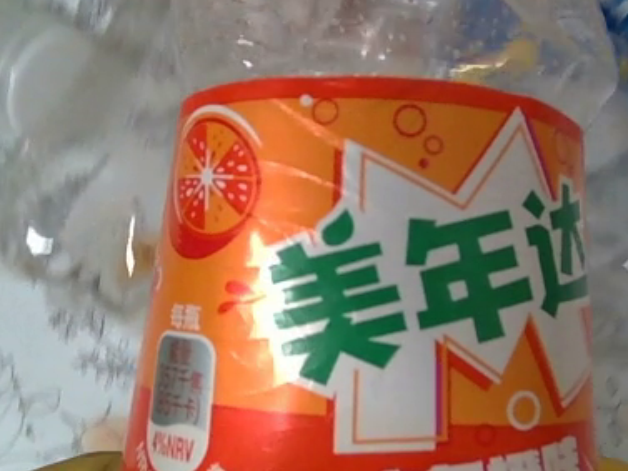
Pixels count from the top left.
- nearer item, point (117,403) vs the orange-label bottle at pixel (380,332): the orange-label bottle at pixel (380,332)
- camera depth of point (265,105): 2.7 inches
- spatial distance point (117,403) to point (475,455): 5.9 inches
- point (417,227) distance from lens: 2.5 inches
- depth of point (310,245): 2.5 inches
